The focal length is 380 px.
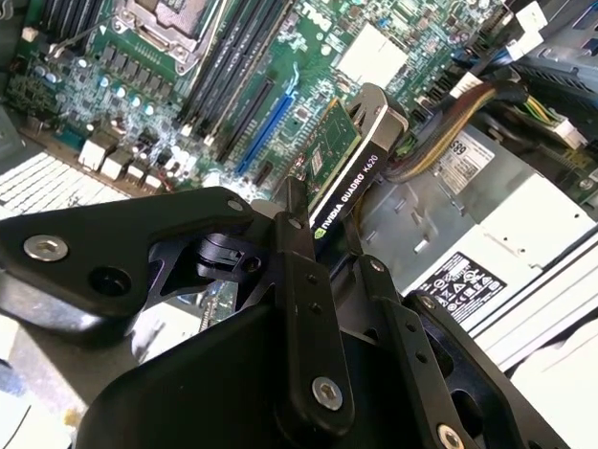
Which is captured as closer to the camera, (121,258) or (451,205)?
(121,258)

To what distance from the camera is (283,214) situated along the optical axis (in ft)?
0.403

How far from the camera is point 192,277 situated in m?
0.107

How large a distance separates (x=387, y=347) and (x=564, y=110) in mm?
286

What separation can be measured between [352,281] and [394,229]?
20.3 centimetres

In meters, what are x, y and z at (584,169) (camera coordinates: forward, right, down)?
(0.260, 0.198, -0.038)

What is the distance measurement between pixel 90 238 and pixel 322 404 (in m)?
0.053

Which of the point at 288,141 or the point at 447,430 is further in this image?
the point at 288,141

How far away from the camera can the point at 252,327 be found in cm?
7.9

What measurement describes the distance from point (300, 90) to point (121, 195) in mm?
186

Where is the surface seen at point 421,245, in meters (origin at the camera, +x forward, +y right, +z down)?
(0.271, 0.088, 0.015)

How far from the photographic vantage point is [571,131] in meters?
0.269

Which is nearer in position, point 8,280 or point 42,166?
point 8,280

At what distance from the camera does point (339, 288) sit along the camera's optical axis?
0.127m

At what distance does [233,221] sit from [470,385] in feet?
0.244

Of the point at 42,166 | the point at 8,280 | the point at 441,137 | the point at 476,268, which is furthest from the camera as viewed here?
the point at 42,166

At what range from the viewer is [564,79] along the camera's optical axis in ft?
0.840

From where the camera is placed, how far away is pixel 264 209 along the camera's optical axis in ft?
0.424

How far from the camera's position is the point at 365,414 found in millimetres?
71

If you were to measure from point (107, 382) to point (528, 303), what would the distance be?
0.562 meters

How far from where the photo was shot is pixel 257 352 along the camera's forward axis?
7.4cm

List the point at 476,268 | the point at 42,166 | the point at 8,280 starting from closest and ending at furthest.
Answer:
1. the point at 8,280
2. the point at 476,268
3. the point at 42,166

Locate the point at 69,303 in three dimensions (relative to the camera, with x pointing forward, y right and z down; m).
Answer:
(0.061, -0.037, 0.013)
